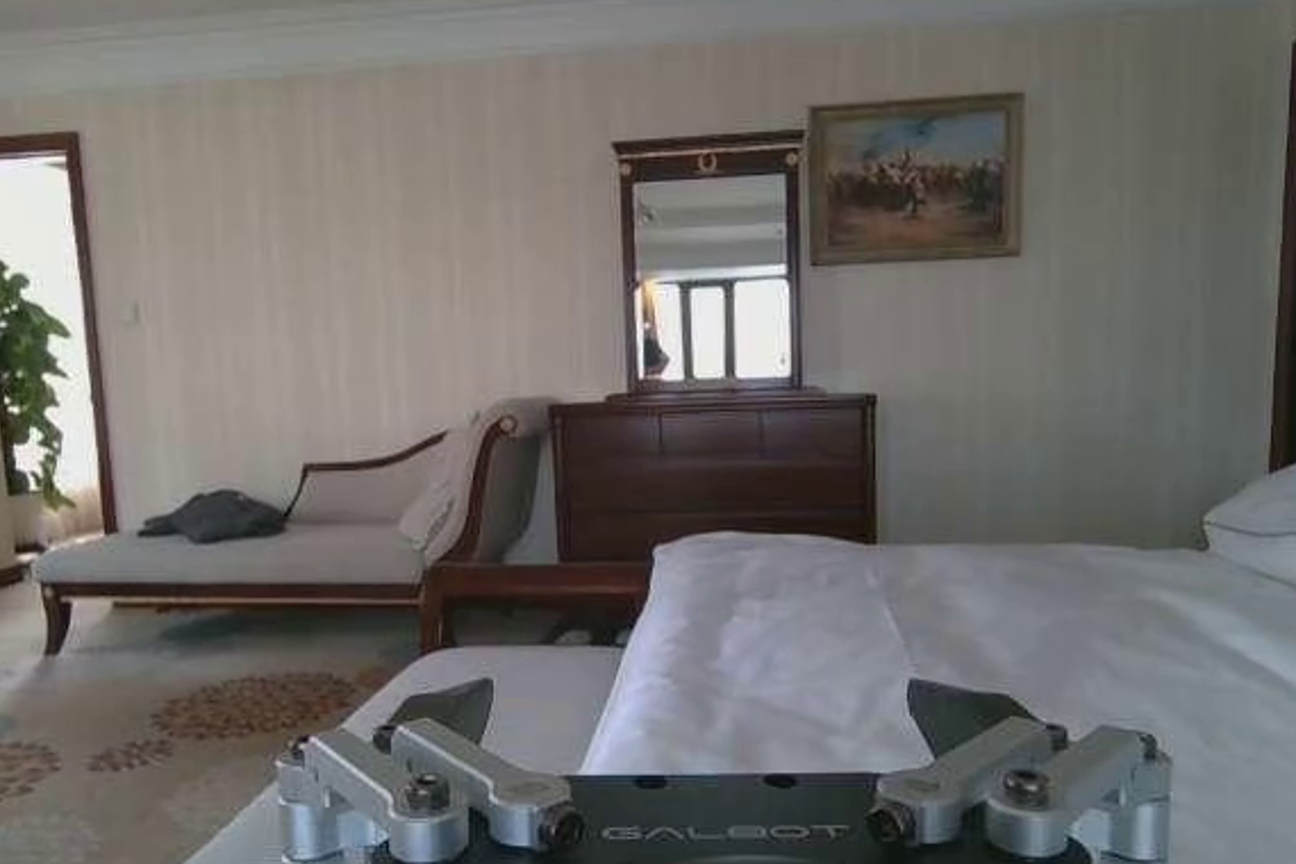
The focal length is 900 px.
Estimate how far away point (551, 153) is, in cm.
343.7
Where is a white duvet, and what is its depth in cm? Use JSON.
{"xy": [774, 651], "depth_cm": 104.2}
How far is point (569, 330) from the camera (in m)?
3.510
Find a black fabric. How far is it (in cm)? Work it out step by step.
Location: (219, 514)
Endpoints: (143, 526), (276, 508)
Size in the image = sqrt((276 - 143)**2 + (526 - 508)**2) = 134 px
Real size ~ 50.8 cm
Distance from the camera = focal length * real size / size in the image = 900 * 50.8 / 134 = 341.2 cm
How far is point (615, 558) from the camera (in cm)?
313.5
